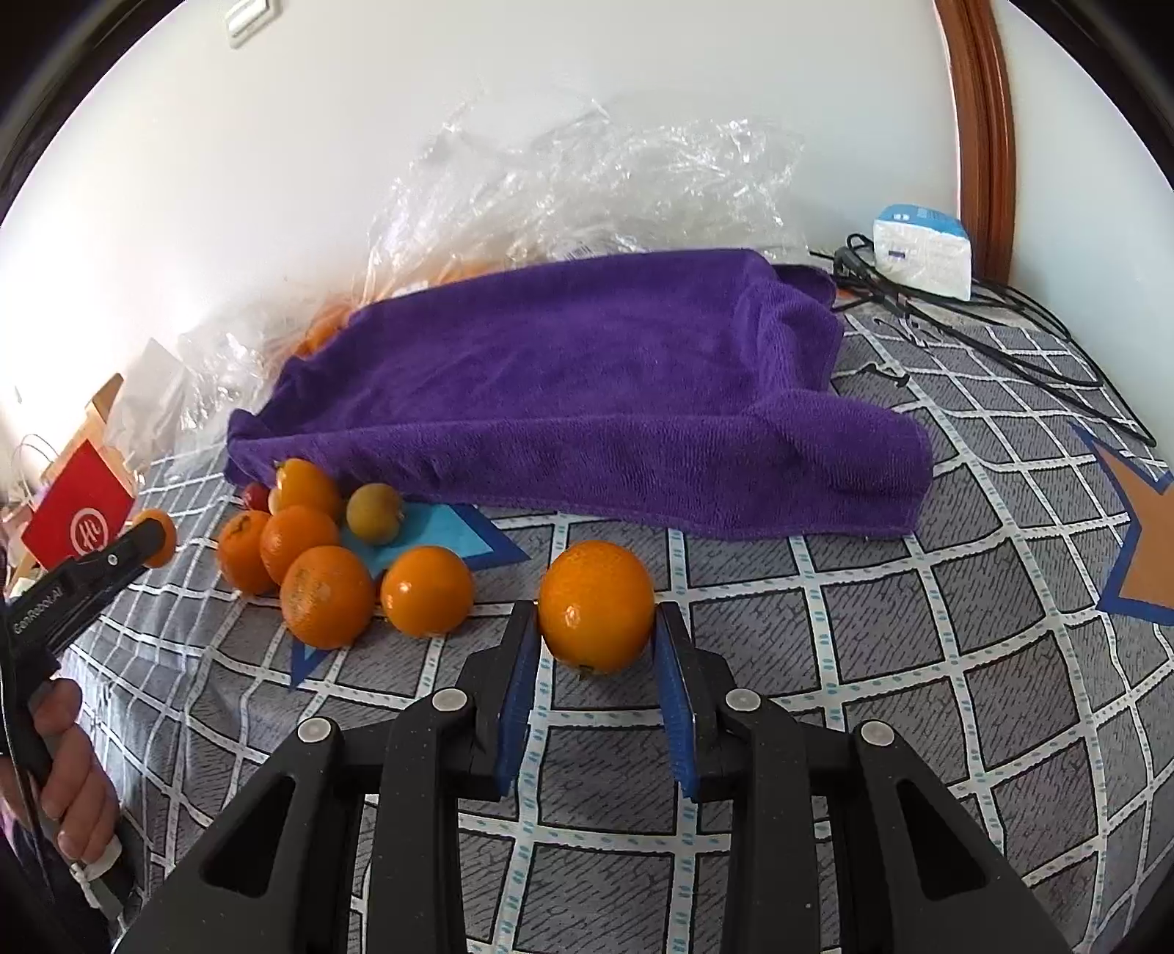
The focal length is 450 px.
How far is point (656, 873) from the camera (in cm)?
8.4
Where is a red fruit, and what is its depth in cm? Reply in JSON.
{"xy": [254, 494], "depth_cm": 21.4}
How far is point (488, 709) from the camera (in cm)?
7.4
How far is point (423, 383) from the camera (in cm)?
27.7
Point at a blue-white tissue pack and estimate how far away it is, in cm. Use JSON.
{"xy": [923, 246], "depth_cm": 24.8}
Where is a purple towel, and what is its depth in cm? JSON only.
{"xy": [650, 389], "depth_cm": 21.8}
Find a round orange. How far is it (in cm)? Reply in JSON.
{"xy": [596, 604], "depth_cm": 10.5}
